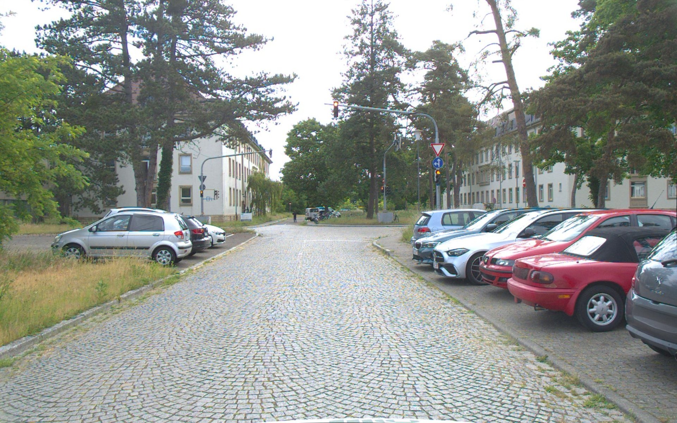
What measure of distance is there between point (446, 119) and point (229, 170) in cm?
2897

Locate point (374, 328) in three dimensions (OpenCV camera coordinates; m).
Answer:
(0.39, 1.48, 7.36)

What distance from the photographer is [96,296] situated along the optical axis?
9.75 meters

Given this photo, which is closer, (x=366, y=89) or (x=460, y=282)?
(x=460, y=282)

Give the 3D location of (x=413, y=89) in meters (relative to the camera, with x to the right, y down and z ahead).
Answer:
(6.80, -11.08, 55.52)

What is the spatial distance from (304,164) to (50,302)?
63.0 meters

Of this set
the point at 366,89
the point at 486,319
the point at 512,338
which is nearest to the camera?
the point at 512,338

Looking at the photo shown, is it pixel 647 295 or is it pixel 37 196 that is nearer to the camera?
pixel 647 295

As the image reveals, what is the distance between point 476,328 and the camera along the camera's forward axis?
25.1ft

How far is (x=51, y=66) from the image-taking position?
1644 centimetres

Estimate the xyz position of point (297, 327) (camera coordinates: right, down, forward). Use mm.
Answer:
(-610, 1475, 7385)

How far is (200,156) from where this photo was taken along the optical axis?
64459 millimetres

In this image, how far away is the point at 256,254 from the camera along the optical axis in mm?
20125

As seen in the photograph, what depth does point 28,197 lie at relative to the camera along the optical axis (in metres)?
15.3

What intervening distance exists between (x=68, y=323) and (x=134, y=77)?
26.2 m

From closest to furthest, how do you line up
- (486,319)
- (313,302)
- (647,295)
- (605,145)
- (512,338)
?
(647,295), (512,338), (486,319), (313,302), (605,145)

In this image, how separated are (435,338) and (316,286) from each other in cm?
460

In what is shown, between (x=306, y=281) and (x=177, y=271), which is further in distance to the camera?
(x=177, y=271)

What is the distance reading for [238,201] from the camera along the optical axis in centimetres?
7668

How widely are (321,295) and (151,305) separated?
2918 mm

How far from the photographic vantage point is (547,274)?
7.42 m

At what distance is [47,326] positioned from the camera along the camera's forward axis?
7715 millimetres

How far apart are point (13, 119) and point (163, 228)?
4.60 meters
